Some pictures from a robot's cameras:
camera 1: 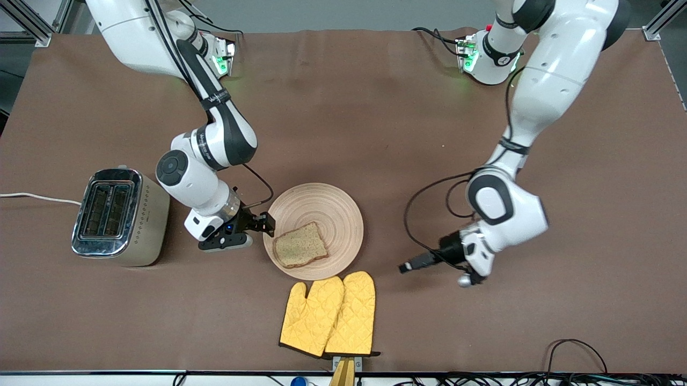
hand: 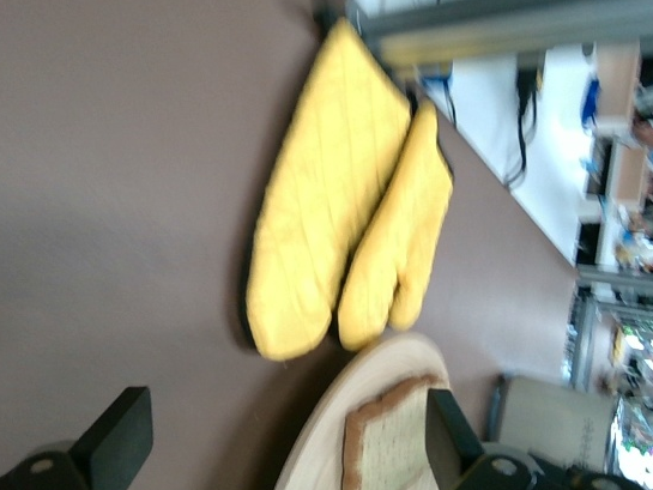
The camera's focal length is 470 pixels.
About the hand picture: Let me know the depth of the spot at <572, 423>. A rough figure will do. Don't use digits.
Seventy-three centimetres.
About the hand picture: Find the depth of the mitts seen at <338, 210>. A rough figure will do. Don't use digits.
Thirty-five centimetres.
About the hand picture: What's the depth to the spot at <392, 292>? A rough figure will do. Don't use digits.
Forty-one centimetres.
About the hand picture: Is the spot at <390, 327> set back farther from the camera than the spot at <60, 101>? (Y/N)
Y.
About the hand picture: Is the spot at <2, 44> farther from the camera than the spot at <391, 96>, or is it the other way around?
The spot at <391, 96>.
